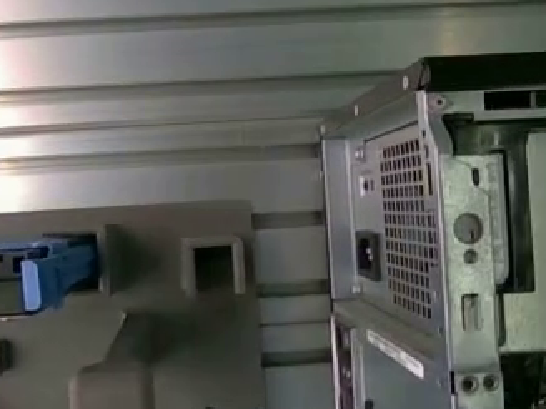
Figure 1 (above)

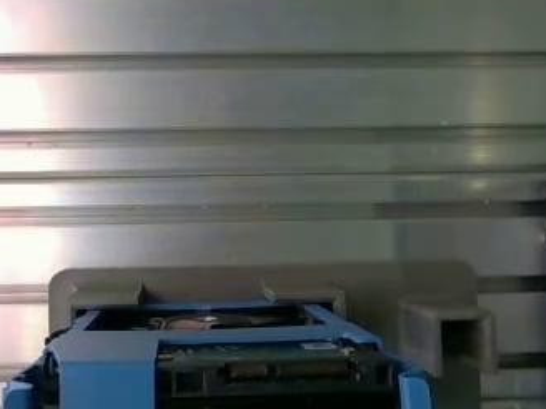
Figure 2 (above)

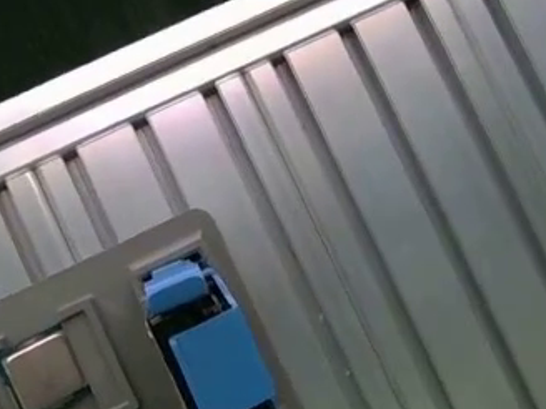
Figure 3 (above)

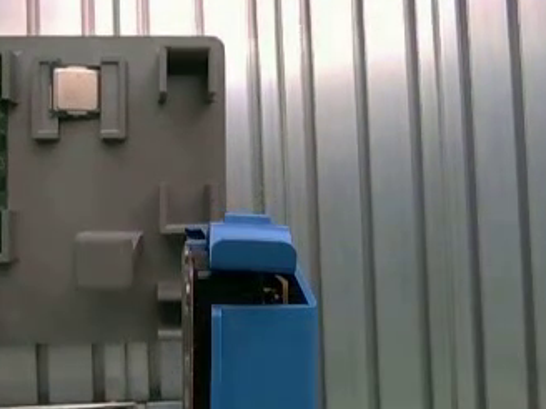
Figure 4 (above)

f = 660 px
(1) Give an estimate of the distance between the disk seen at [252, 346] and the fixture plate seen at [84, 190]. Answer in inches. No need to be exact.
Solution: 14 inches
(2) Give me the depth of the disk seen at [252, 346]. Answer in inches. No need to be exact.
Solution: 5 inches
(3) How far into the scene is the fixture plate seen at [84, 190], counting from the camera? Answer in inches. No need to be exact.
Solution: 18 inches
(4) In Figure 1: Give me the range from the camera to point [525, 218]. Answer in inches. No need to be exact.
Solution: 9 inches
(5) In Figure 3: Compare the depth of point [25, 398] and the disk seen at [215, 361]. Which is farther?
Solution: Point [25, 398]
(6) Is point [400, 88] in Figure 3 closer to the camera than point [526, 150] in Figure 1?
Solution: Nope
